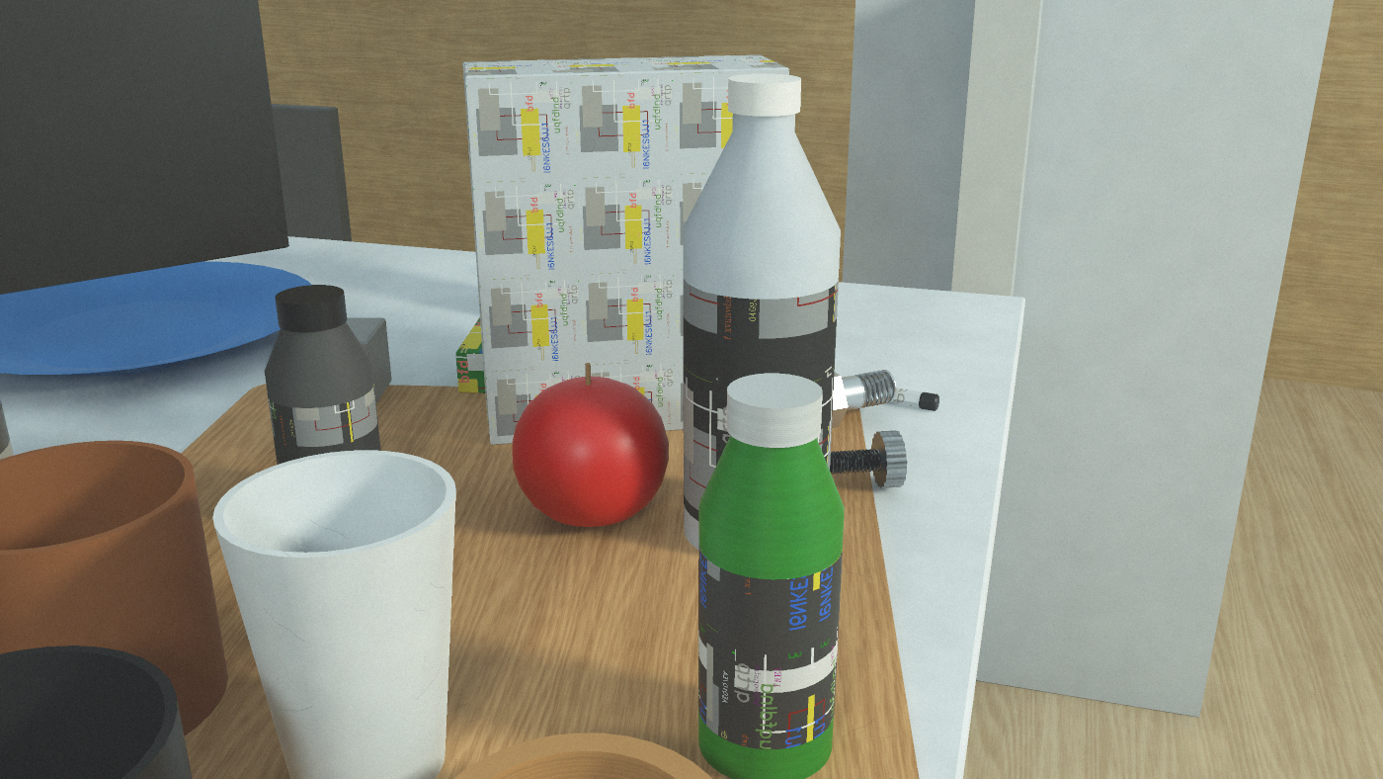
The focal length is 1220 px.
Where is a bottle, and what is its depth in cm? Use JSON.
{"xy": [770, 586], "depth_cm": 38.2}
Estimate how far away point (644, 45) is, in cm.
336.8
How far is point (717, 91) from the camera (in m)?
0.620
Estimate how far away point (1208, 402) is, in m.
1.612
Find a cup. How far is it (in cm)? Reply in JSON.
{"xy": [348, 608], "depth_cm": 36.0}
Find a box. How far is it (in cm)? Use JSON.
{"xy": [589, 217], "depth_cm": 63.1}
